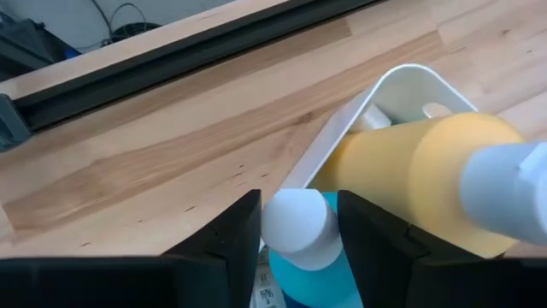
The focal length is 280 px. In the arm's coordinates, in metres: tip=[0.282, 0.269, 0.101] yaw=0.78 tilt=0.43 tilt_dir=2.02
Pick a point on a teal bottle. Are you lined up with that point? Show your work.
Teal bottle: pixel (304, 265)
Spot straight below the gripper: (301, 204)
Gap right in the image: about -0.001 m
Gap up in the image: about -0.021 m
Image right, in the arm's axes = (cos(yaw), sin(yaw)) = (cos(0.78), sin(0.78)) = (0.711, 0.703)
Image up, in the arm's axes = (-sin(yaw), cos(yaw)) = (-0.703, 0.711)
Move = gap right * image right + gap up * image up = -0.001 * (0.711, 0.703) + (-0.021) * (-0.703, 0.711) = (0.014, -0.016) m
Target = tip + move = (0.282, 0.269) + (0.014, -0.016) = (0.296, 0.253) m
Length of the move = sqrt(0.014^2 + (-0.016)^2) = 0.021 m
Lined up (within 0.02 m)? 0.021 >= 0.02, so no
